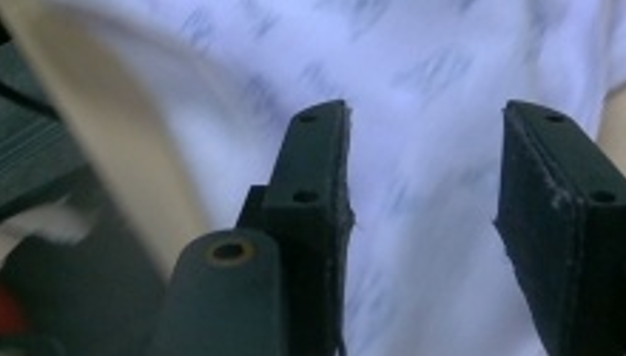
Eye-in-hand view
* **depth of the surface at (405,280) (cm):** 18.4
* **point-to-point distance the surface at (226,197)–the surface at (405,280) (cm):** 8.0
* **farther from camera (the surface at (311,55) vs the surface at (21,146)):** surface at (21,146)
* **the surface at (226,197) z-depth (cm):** 23.3
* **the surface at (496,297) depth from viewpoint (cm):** 18.5
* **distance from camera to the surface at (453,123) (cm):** 20.2
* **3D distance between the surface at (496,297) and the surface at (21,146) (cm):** 145.4
